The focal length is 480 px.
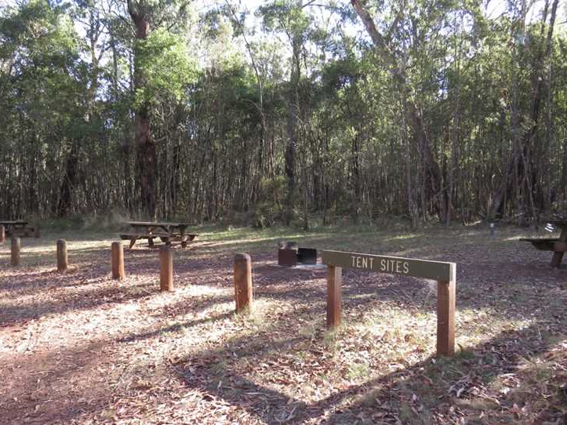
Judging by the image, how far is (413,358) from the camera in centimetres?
341

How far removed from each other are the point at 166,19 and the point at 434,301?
50.8ft

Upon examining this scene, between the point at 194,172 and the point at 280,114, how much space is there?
387cm

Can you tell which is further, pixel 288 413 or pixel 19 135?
pixel 19 135

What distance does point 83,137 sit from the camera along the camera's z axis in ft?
57.0

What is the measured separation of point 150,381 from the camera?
126 inches

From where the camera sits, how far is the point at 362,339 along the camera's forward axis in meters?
3.82

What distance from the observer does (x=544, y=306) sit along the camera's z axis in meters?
4.74

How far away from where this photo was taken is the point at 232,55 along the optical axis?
1717 cm

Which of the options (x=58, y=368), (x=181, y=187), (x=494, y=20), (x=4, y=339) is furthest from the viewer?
(x=181, y=187)

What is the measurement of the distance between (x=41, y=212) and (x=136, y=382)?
1852 centimetres

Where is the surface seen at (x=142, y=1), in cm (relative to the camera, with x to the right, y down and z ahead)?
(-483, -723, 1618)

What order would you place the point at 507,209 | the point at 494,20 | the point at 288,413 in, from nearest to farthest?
the point at 288,413, the point at 494,20, the point at 507,209

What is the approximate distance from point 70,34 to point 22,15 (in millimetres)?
1620

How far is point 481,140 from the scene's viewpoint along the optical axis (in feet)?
48.9

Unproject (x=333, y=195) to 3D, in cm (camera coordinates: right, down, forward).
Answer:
(199, -67, 1897)

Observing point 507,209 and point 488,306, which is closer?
point 488,306

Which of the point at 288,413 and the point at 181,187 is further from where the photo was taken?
the point at 181,187

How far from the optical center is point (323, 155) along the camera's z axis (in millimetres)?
17519

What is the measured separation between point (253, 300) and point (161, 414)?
256cm

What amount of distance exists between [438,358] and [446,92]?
1182 centimetres

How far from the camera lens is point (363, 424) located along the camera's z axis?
2562 mm

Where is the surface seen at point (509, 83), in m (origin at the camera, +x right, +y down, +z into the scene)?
(6.28, -3.59, 13.38)
